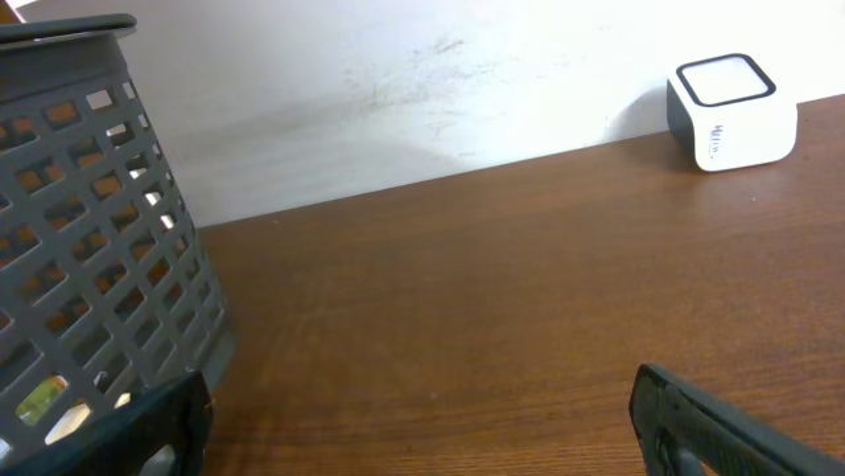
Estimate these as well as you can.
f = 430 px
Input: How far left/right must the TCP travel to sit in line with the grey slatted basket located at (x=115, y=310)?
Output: left by 20 centimetres
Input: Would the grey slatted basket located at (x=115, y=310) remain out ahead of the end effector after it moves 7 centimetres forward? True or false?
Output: true
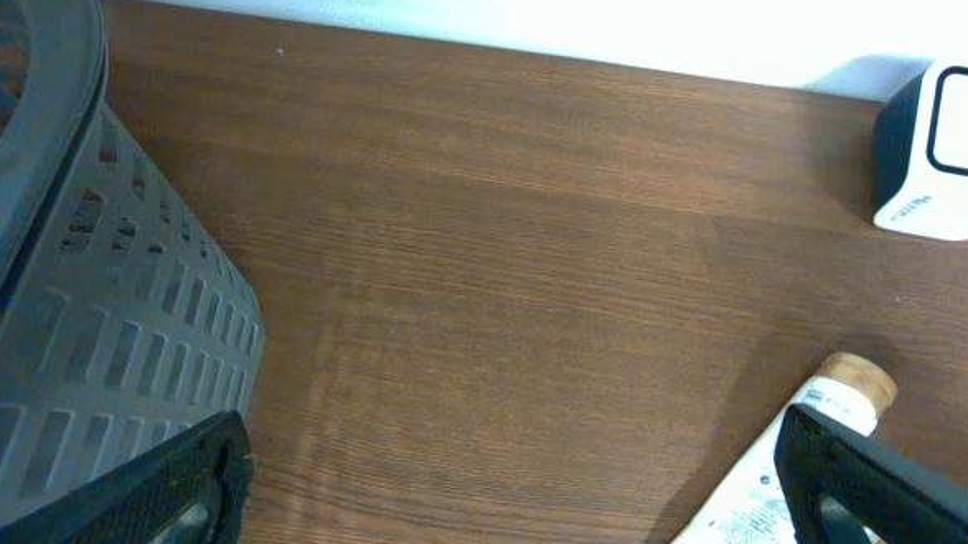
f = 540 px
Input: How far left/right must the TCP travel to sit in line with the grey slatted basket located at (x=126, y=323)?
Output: left by 16 centimetres
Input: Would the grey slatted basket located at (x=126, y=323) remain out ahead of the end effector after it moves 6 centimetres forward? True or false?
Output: true
